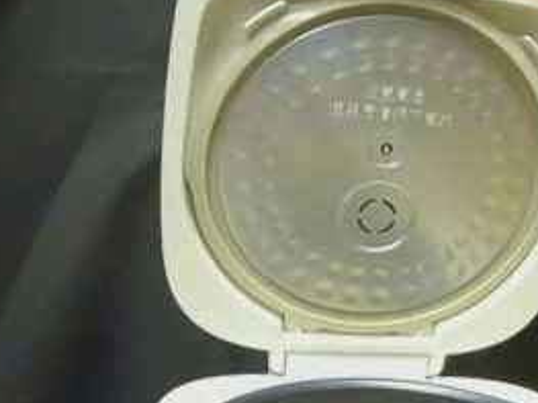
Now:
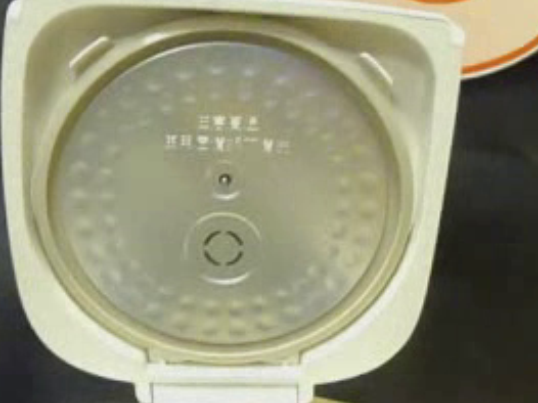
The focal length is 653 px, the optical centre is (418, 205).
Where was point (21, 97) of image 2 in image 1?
[192, 55]
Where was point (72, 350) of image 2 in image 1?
[209, 316]
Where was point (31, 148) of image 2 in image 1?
[196, 108]
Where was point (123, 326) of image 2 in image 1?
[266, 292]
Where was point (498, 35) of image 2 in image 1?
out of view
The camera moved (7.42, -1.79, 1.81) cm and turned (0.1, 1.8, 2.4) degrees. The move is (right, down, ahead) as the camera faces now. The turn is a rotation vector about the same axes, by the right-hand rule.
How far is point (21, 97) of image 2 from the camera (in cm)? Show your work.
In image 1: (192, 55)
Lens distortion: too large to triangulate
Depth by eye ≈ 28.4 cm
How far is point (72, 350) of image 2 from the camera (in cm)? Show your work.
In image 1: (209, 316)
Lens distortion: too large to triangulate
Depth by eye ≈ 33.4 cm
